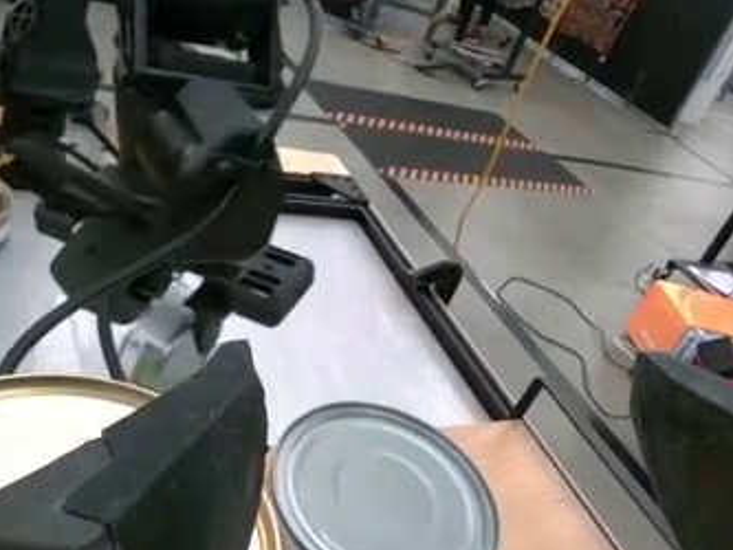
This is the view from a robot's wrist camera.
Is the surface at (469, 232) less than 4 meters away from where the picture was taken? yes
From where the camera stands, is the surface at (181, 205) or the surface at (599, 361) closer? the surface at (181, 205)
I'd like the distance from the camera to the surface at (582, 23). In metres, please. 6.43 meters
Determine whether the surface at (322, 135) is positioned farther from the camera than the surface at (500, 135). no
What's the spatial distance between the surface at (500, 135) and the surface at (582, 23)? In metres, please. 2.73 meters
Say the depth of the surface at (690, 405). In metres, please. 0.09 meters
I want to know how far the surface at (599, 361) is from the surface at (469, 232). In metres, please. 0.85 meters
